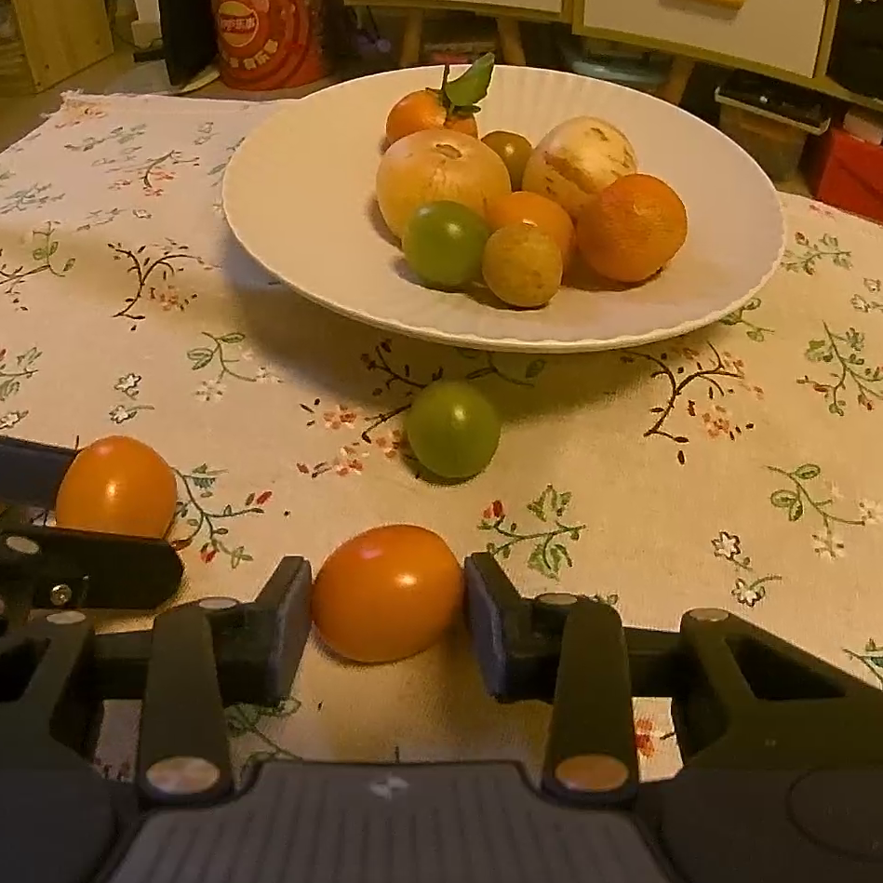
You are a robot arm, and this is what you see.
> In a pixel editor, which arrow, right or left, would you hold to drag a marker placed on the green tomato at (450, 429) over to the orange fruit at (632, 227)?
Right.
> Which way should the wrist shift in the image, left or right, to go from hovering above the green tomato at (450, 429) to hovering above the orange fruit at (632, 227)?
Right.
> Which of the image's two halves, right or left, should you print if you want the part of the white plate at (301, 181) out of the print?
Right.
